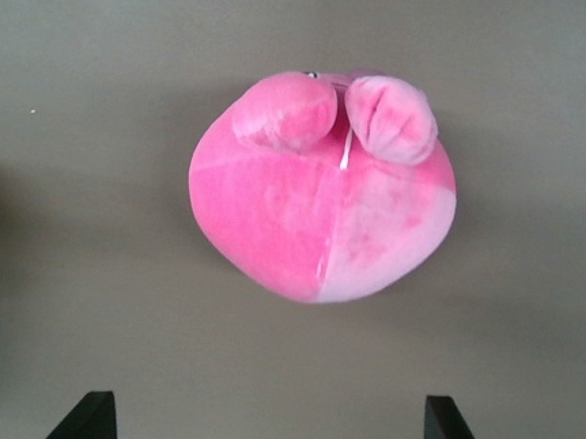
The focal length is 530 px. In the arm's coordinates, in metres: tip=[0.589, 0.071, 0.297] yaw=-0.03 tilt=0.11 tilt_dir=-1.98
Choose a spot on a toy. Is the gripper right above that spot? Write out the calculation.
Toy: pixel (324, 192)
Where the gripper would land: (301, 254)
Error right in the picture ≈ 0.014 m
Error up in the picture ≈ 0.040 m
Picture right, in the arm's axes = (cos(yaw), sin(yaw)) = (cos(-0.03), sin(-0.03)) = (1.000, -0.030)
Picture up, in the arm's axes = (-sin(yaw), cos(yaw)) = (0.030, 1.000)
Move = error right × picture right + error up × picture up = 0.014 × (1.000, -0.030) + 0.040 × (0.030, 1.000) = (0.015, 0.040) m
Goal = tip + move = (0.589, 0.071) + (0.015, 0.040) = (0.604, 0.111) m
Distance to move = √(0.015² + 0.040²) = 0.043 m
Lined up (within 0.02 m)? 0.043 ≥ 0.02, so no
